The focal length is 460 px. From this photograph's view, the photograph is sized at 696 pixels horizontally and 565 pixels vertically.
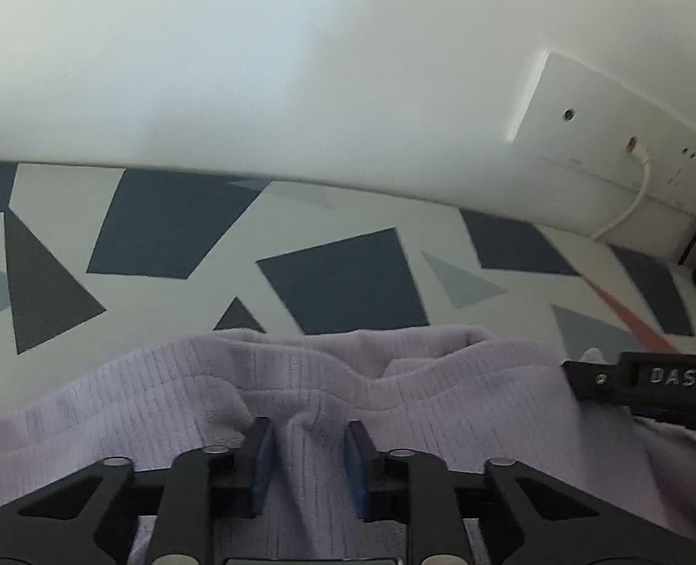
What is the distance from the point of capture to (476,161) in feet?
1.195

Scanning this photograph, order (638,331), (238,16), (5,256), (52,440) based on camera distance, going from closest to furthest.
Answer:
1. (52,440)
2. (5,256)
3. (238,16)
4. (638,331)

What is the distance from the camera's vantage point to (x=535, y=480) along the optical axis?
0.282ft

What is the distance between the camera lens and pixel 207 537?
0.206ft

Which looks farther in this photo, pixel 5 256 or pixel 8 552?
pixel 5 256

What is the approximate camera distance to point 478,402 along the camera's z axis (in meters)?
0.175

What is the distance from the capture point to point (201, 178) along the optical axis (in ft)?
1.076

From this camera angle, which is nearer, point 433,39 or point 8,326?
point 8,326

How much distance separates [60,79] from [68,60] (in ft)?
0.054

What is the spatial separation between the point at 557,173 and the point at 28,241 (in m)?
0.419

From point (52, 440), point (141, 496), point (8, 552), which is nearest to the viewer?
point (8, 552)

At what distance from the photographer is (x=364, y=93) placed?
1.041ft

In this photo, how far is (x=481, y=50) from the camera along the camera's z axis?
300 millimetres

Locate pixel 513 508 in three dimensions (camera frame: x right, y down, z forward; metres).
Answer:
(0.031, 0.041, 0.074)

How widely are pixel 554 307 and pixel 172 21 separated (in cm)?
33.8

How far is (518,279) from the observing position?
33.4cm

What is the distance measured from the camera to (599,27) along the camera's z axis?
0.286 meters

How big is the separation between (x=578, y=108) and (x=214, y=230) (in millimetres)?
306

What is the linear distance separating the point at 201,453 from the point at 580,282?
352 millimetres

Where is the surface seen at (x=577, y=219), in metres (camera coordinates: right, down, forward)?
(0.226, -0.065, 0.412)

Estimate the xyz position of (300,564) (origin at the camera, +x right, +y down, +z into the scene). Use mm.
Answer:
(-6, 41, 57)

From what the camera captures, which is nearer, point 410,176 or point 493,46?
point 493,46

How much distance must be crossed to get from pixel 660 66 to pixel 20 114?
0.533 meters
